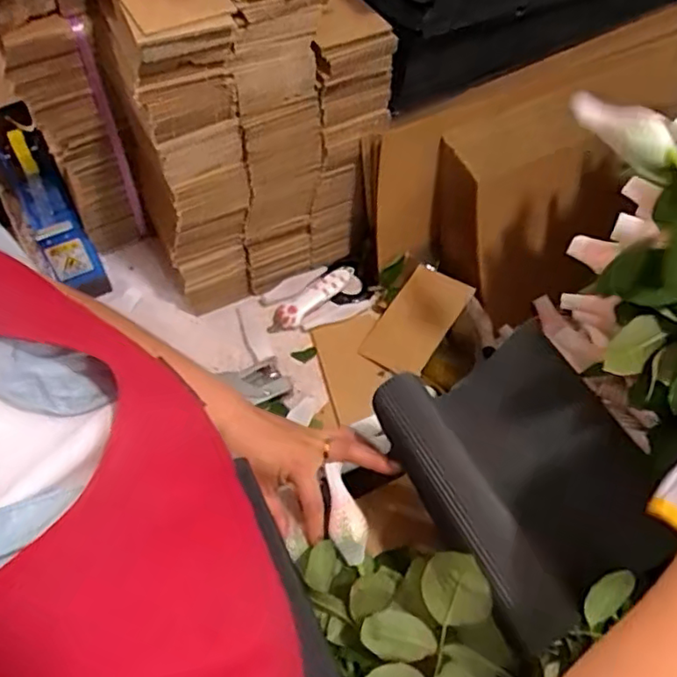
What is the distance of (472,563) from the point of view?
1.343 ft

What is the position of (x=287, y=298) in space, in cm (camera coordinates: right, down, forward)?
(-6.5, -5.0, 75.6)

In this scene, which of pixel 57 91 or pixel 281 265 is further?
pixel 281 265

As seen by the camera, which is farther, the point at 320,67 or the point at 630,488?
the point at 320,67

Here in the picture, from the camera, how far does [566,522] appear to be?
48.6 cm

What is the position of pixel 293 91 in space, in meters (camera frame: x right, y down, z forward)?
(-0.043, -0.235, 0.571)

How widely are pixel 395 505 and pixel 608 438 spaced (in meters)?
0.200

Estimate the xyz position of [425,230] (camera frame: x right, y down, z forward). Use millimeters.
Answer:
(108, -134, 741)

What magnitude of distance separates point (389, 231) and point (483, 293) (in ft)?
0.446

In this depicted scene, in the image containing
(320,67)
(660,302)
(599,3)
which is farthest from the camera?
(599,3)

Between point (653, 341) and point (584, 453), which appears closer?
point (653, 341)

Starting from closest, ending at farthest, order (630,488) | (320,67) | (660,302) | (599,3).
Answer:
(660,302)
(630,488)
(320,67)
(599,3)

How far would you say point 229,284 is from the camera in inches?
28.99

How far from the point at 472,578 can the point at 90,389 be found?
0.283 metres

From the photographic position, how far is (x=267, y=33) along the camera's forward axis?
0.519 metres

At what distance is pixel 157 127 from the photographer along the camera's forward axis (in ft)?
1.723

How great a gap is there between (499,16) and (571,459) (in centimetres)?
45.5

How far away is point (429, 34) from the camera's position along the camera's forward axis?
59.8cm

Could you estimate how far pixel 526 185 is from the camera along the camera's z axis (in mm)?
714

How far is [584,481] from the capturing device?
1.581 feet

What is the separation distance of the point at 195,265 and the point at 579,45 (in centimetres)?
51.2

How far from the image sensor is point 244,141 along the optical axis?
0.579 meters

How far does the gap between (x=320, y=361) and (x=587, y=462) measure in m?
0.335
